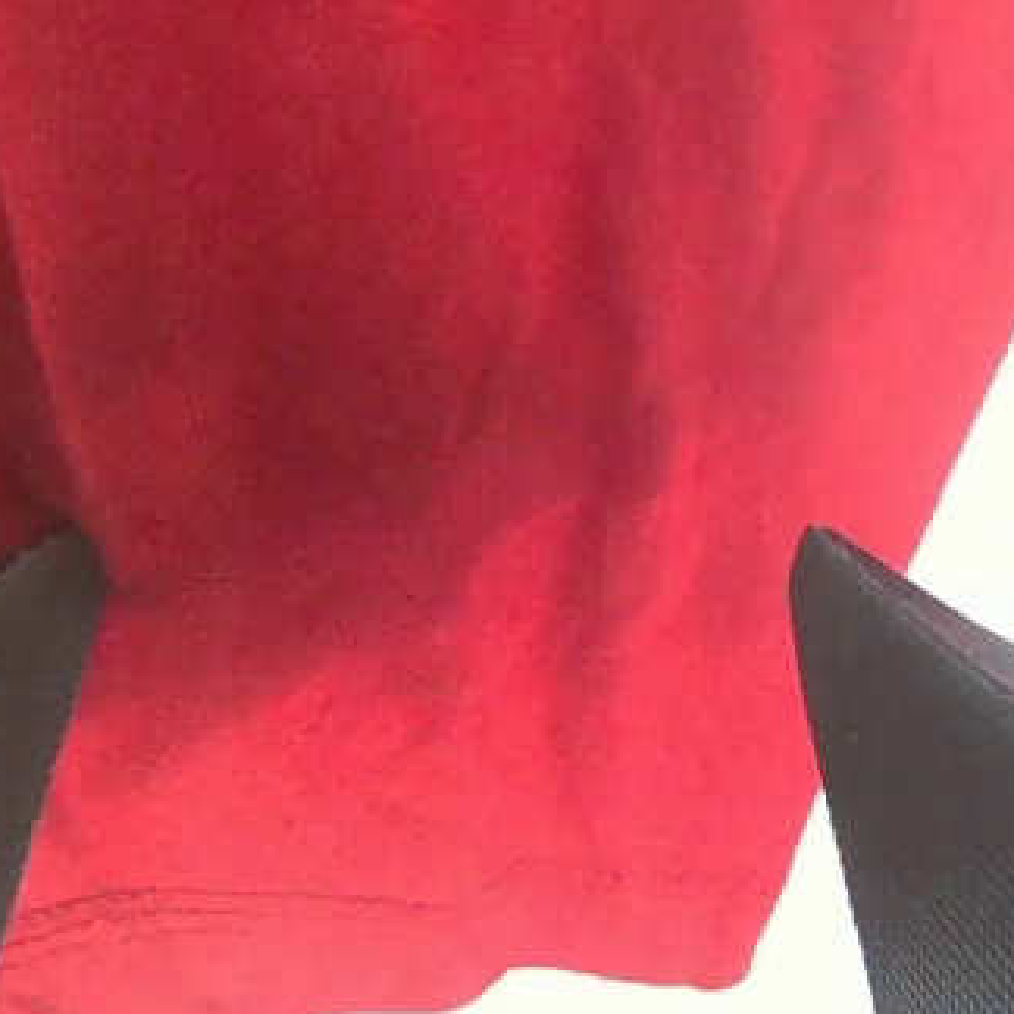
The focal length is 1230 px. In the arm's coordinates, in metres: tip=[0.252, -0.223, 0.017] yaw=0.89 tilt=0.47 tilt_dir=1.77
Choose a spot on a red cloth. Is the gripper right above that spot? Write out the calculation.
Red cloth: at (424, 117)
Going straight down, the gripper lands at: (431, 543)
Offset right in the image ≈ 0.000 m
Offset up in the image ≈ 0.053 m
Image right, in the arm's axes = (cos(yaw), sin(yaw)) = (cos(0.89), sin(0.89)) = (0.629, 0.777)
Image up, in the arm's axes = (-sin(yaw), cos(yaw)) = (-0.777, 0.629)
Move = offset right × image right + offset up × image up = 0.000 × (0.629, 0.777) + 0.053 × (-0.777, 0.629) = (-0.041, 0.033) m
Target = tip + move = (0.252, -0.223) + (-0.041, 0.033) = (0.211, -0.190) m
Length of the move = √((-0.041)² + 0.033²) = 0.053 m
Lined up (within 0.02 m)? 0.053 ≥ 0.02, so no
